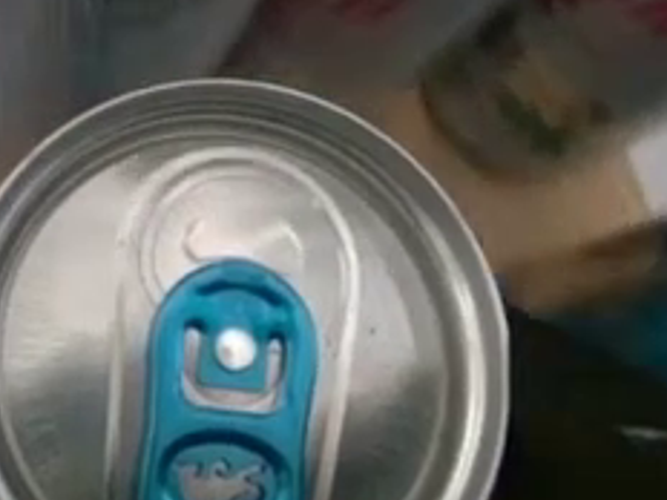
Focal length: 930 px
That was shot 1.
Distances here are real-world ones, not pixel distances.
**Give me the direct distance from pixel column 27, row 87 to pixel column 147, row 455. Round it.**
5 centimeters

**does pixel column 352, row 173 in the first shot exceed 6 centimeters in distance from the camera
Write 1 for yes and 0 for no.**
1

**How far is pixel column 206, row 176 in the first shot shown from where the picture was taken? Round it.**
9 centimeters

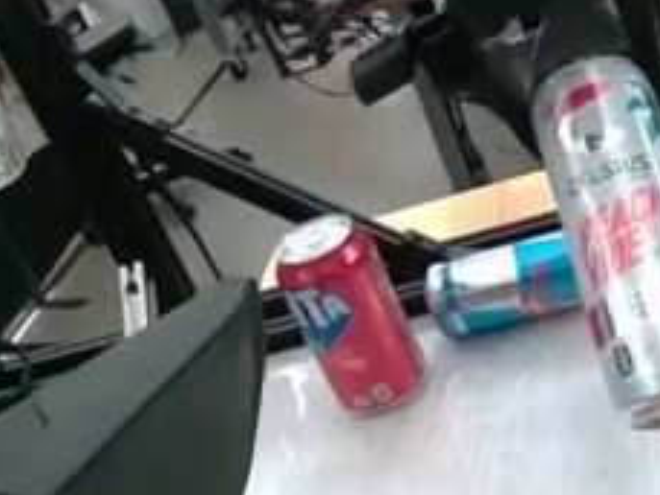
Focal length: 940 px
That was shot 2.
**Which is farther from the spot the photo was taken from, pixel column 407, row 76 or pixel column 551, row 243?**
Pixel column 551, row 243

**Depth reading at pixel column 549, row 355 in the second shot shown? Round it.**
61 centimeters

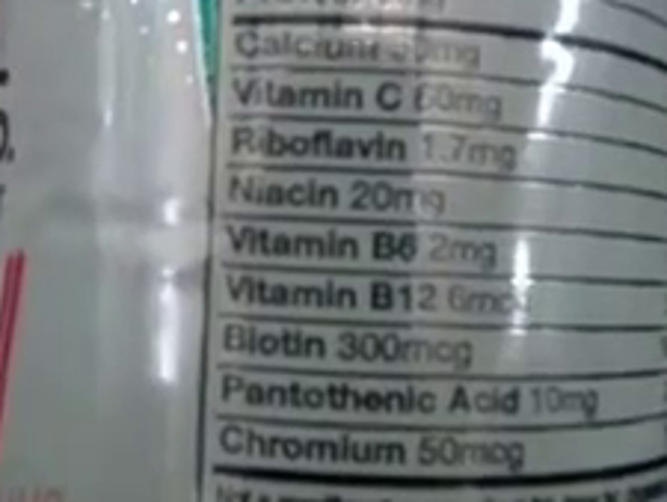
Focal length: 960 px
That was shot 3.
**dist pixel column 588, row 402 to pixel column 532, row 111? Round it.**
2 centimeters

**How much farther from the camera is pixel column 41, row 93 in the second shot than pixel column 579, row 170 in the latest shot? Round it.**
61 centimeters

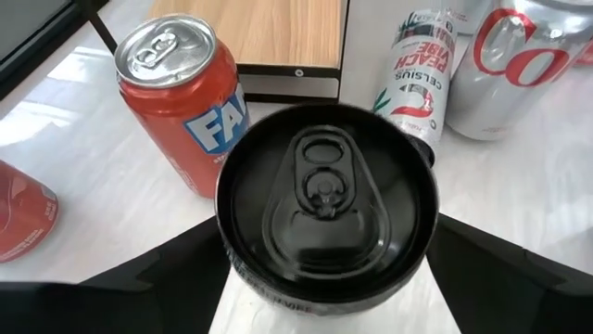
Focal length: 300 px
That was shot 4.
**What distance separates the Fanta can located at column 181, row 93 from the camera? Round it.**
14 centimeters

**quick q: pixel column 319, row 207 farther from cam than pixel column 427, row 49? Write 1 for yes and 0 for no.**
0

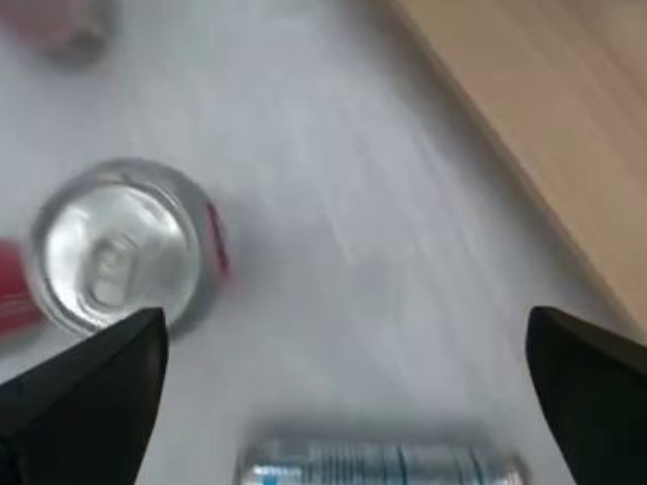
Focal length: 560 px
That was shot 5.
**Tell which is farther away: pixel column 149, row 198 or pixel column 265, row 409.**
Pixel column 265, row 409

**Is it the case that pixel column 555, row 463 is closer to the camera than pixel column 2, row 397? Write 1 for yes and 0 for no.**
0

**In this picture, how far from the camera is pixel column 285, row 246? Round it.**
29 centimeters

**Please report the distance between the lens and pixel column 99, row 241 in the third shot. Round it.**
7 centimeters

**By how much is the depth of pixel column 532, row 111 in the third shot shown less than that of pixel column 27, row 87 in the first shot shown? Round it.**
4 centimeters

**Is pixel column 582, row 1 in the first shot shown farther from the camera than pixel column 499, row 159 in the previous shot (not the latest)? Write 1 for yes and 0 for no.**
0

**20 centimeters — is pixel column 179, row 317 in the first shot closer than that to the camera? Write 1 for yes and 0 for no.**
1

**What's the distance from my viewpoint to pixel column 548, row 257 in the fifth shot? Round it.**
30 centimeters

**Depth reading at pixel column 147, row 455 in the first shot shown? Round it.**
8 centimeters

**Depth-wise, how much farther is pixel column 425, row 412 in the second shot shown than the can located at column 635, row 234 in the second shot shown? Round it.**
24 centimeters

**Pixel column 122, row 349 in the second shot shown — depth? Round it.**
9 centimeters

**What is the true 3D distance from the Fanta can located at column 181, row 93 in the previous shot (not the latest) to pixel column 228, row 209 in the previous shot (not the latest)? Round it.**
8 centimeters

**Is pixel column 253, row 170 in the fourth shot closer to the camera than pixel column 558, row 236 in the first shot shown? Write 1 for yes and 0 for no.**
1

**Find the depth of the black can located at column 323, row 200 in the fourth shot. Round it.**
8 centimeters

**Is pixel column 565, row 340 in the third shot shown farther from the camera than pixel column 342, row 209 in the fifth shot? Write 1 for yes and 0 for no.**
0

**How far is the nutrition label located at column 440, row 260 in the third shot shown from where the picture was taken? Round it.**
7 centimeters

